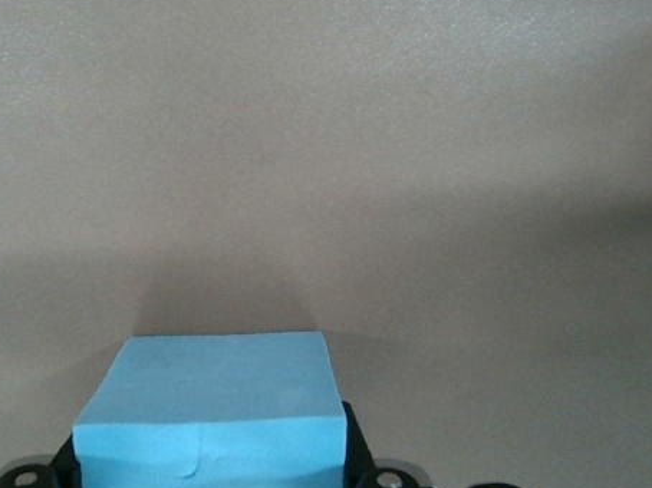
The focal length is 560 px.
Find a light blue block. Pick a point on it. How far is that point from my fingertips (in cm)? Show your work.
Where the fingertips would meet: pixel (222, 447), depth ≈ 16.4 cm
Light blue block: pixel (210, 438), depth ≈ 11.8 cm
Forward = object depth − fingertip depth = 11.8 − 16.4 = -4.6 cm
Right of the fingertips ≈ 0.0 cm
Down from the fingertips ≈ -1.9 cm
Distance = √(forward² + right² + down²) = √((-4.6)² + 0.0² + (-1.9)²) = 5.0 cm
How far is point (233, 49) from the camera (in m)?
0.158
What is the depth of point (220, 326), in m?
0.173
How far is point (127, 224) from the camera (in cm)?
16.7
